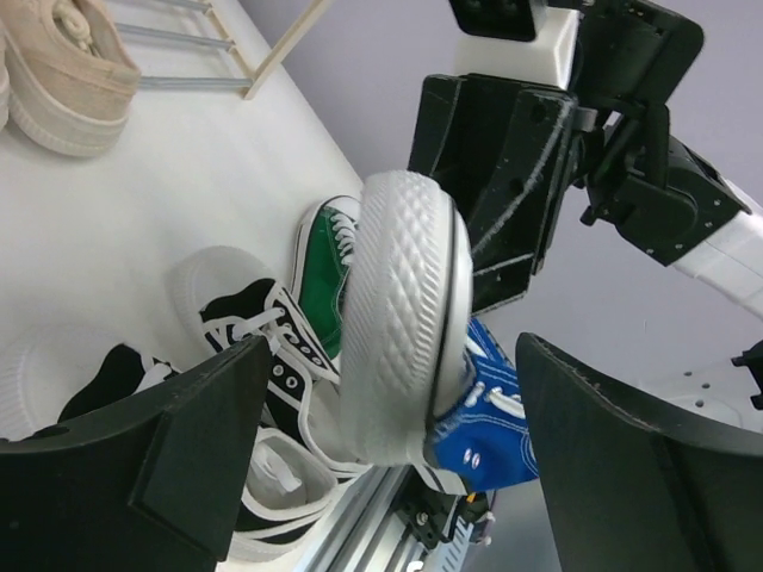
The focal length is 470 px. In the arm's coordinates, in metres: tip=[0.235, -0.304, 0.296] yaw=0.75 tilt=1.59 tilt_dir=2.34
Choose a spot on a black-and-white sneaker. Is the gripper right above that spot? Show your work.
Black-and-white sneaker: at (62, 372)
Spot straight below the gripper: (91, 520)
Gap right in the picture ≈ -0.060 m
Gap up in the picture ≈ 0.067 m
Picture right, in the arm's axes = (cos(yaw), sin(yaw)) = (cos(0.75), sin(0.75)) = (0.732, 0.682)
Picture up, in the arm's axes = (-sin(yaw), cos(yaw)) = (-0.682, 0.732)
Move = gap right × picture right + gap up × picture up = -0.060 × (0.732, 0.682) + 0.067 × (-0.682, 0.732) = (-0.090, 0.008) m
Target = tip + move = (0.235, -0.304) + (-0.090, 0.008) = (0.145, -0.296) m
Length of the move = √((-0.090)² + 0.008²) = 0.090 m
Lined up (within 0.02 m)? 0.090 ≥ 0.02, so no
